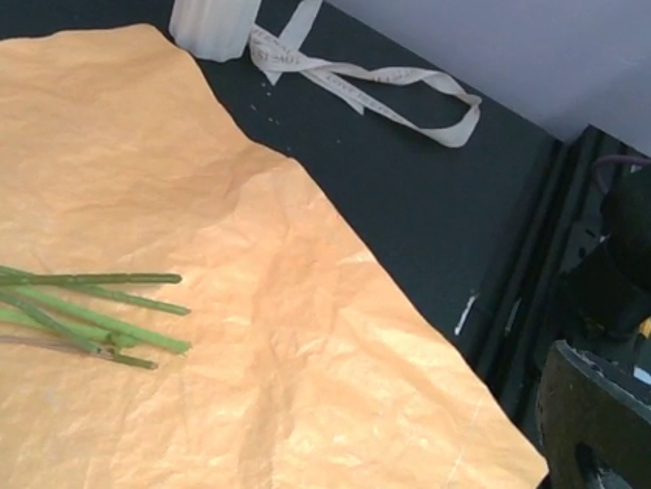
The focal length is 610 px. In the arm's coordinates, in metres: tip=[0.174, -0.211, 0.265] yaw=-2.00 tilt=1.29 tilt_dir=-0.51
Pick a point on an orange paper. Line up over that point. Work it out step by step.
Orange paper: at (316, 415)
Where the gripper would land: below the image
Gap right in the image: about 0.104 m
Gap up in the image: about 0.127 m
Image right, in the arm's axes = (cos(yaw), sin(yaw)) = (cos(-2.00), sin(-2.00)) = (-0.416, -0.909)
Image up, in the arm's axes = (-sin(yaw), cos(yaw)) = (0.909, -0.416)
Move = gap right * image right + gap up * image up = 0.104 * (-0.416, -0.909) + 0.127 * (0.909, -0.416) = (0.072, -0.147) m
Target = tip + move = (0.174, -0.211) + (0.072, -0.147) = (0.246, -0.358) m
Length of the move = sqrt(0.072^2 + (-0.147)^2) = 0.164 m
Already lined up (within 0.02 m)? 0.164 >= 0.02, so no
